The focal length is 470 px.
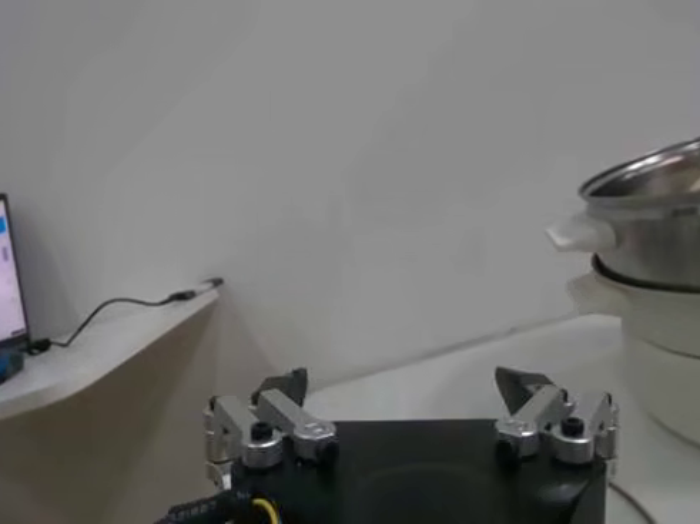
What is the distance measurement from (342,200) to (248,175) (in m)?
0.151

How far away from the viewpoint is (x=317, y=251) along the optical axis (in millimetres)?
747

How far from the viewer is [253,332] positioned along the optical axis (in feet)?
2.597

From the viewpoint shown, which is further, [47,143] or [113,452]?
[113,452]

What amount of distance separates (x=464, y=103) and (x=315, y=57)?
0.736 feet

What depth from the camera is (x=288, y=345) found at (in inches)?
31.05

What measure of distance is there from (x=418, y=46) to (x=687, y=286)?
492 millimetres

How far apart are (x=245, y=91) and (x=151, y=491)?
731mm

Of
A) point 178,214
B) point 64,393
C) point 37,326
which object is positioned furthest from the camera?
point 37,326

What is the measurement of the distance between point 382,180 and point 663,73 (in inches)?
16.16

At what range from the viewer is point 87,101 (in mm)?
749

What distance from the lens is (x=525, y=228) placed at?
2.274 feet

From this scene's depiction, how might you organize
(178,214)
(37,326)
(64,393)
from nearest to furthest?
(64,393) → (178,214) → (37,326)

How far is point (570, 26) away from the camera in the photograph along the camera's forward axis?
62.6cm

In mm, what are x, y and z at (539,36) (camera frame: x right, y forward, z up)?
(261, 635, 310)

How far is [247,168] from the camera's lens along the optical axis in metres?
0.735

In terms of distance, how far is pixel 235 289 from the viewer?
780mm

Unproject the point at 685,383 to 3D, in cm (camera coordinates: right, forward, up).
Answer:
(26.0, 34.8, -9.5)

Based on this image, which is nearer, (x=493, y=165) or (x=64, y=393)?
(x=64, y=393)

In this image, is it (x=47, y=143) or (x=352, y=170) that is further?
(x=47, y=143)

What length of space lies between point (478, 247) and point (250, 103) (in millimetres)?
406

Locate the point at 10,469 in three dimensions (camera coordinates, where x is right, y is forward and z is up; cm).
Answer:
(-63.6, 90.2, -38.9)

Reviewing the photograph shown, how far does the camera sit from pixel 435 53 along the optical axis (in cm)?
66.1
